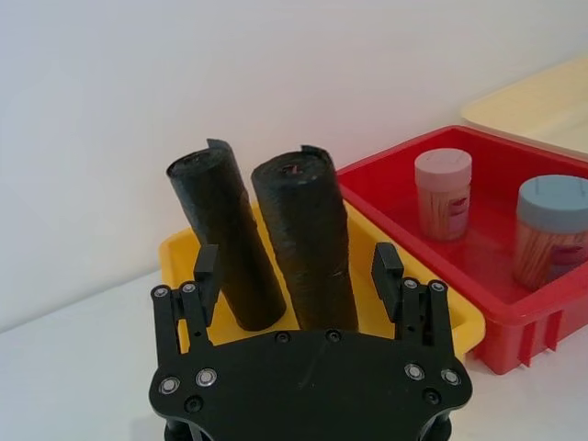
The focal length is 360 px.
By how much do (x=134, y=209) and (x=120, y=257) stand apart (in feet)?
0.222

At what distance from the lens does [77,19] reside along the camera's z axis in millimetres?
317

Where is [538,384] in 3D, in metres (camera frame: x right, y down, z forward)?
(0.178, 0.117, 0.259)

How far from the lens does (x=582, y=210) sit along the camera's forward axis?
25.8cm

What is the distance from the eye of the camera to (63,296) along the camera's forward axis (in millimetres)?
428

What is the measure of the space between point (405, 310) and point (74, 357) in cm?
37.5

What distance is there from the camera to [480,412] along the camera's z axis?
0.251 meters

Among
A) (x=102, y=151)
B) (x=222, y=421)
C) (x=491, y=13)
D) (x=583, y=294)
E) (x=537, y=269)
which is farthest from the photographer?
(x=491, y=13)

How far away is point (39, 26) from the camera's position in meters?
0.309

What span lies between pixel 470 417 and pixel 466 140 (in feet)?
1.063

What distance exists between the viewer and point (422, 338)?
0.137 m

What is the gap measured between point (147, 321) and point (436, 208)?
1.108ft

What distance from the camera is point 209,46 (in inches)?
14.38

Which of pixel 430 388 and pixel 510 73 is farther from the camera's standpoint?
pixel 510 73

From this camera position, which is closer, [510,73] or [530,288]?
[530,288]

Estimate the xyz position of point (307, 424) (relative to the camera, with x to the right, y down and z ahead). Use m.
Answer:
(0.004, 0.053, 0.095)

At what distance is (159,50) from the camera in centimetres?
35.0
